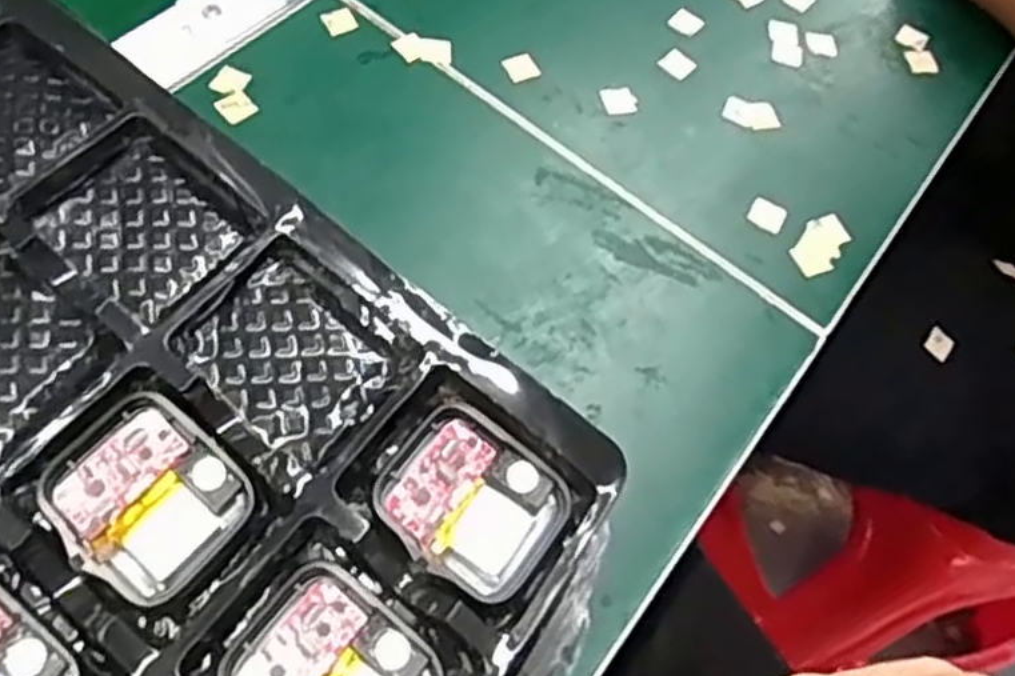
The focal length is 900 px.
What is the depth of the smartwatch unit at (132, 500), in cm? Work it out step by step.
Edges: (78, 566), (213, 438)
True size ≈ 4.4 cm
Size in pixels = √((213 - 78)² + (566 - 438)²) = 186 px
Depth = focal length × true size / size in pixels = 900 × 4.4 / 186 = 21.3 cm
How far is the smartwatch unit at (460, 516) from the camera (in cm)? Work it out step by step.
Edges: (389, 458), (532, 572)
True size ≈ 4.5 cm
Size in pixels = √((532 - 389)² + (572 - 458)²) = 183 px
Depth = focal length × true size / size in pixels = 900 × 4.5 / 183 = 22.1 cm
